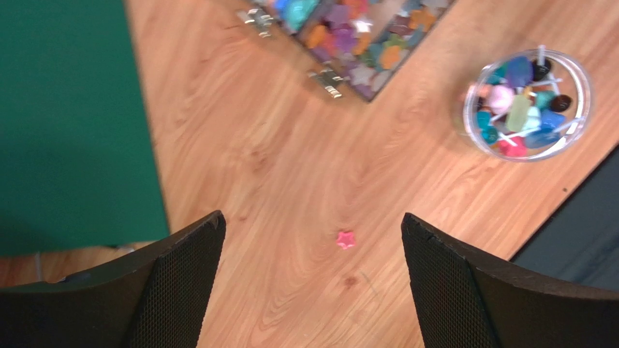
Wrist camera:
Estimate depth: the green folder at (72,123). Report lengths in cm. Round it. Reply in plain English.
Answer:
The camera is separated from the green folder at (72,123) by 34 centimetres.
Is the distance from the camera to the spot at (72,32) greater than the distance to the spot at (527,316)?
Answer:
yes
Is the spot at (252,218) or is the spot at (172,259) the farther one from the camera? Reply in plain English.
Answer:
Measured from the camera, the farther of the spot at (252,218) and the spot at (172,259) is the spot at (252,218).
What's the depth to the spot at (390,254) in cm? Round it. Reply in plain English.
Answer:
Relative to the camera, the spot at (390,254) sits at a depth of 34 centimetres.
Range to the spot at (124,36) in cm? Round it. Reply in plain English.
Answer:
The spot at (124,36) appears at a camera distance of 33 centimetres.
How far away does the spot at (279,259) sit from the point where this was shot in cm? Round it. Reply in plain English.
Answer:
From where the picture was taken, the spot at (279,259) is about 36 centimetres away.
